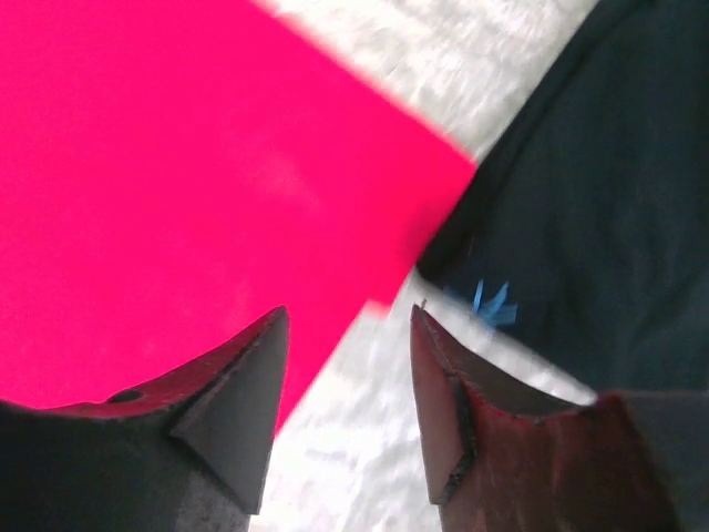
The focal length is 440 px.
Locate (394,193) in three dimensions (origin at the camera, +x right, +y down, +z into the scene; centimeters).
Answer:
(1.7, -3.8, 23.4)

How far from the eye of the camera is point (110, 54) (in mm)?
182

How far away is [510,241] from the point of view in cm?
23.2

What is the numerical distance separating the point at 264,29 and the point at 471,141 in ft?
0.382

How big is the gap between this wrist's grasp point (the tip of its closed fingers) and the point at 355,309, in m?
0.109

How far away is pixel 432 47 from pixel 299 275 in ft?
0.440

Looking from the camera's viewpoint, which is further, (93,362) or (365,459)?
(365,459)

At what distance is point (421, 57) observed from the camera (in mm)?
211

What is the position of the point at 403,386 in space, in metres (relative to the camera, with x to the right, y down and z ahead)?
(0.027, 0.082, 0.290)

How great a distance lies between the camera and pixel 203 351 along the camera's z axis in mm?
247

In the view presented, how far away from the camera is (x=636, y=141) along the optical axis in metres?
0.230

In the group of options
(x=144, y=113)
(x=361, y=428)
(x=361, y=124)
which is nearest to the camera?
(x=144, y=113)

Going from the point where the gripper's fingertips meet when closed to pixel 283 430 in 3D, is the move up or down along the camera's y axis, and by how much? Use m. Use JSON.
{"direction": "down", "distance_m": 0.090}

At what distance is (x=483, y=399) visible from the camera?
7.2cm

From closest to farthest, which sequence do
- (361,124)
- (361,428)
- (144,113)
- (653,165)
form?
(144,113) → (361,124) → (653,165) → (361,428)

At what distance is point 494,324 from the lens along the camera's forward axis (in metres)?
0.258

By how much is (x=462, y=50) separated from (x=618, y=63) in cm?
7.8

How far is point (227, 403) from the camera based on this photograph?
85 mm

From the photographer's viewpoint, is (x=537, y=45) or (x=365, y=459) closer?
(x=537, y=45)

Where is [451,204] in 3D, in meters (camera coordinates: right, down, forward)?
(0.049, -0.033, 0.244)

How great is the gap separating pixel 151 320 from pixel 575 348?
0.255 m

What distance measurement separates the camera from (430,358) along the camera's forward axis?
100mm

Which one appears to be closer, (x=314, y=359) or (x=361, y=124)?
(x=361, y=124)

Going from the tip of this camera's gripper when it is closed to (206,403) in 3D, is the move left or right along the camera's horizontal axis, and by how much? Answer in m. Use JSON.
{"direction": "left", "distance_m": 0.021}

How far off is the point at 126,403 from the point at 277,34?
0.578ft

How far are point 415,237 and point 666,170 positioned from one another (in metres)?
0.144

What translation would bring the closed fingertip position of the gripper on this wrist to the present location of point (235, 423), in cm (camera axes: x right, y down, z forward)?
(-2.1, 1.5, -5.9)
